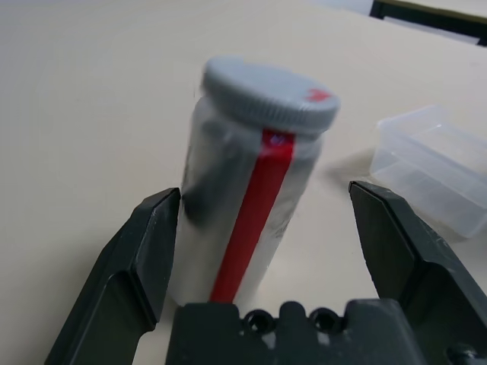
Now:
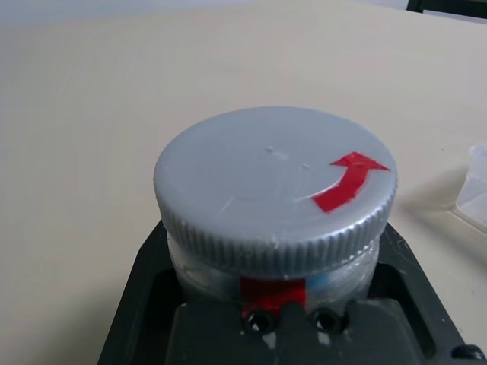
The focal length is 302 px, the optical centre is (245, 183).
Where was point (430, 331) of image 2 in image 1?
on the gripper
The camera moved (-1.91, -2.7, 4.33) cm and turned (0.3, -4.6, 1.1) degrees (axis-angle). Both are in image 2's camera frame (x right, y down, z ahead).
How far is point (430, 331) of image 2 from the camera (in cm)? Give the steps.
In image 1: it moves with the camera, so can't triangulate
Depth by eye ≈ 6.2 cm
